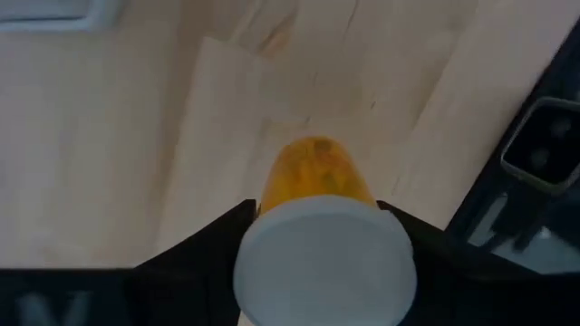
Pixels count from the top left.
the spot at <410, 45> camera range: 170 millimeters
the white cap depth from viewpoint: 70 millimeters
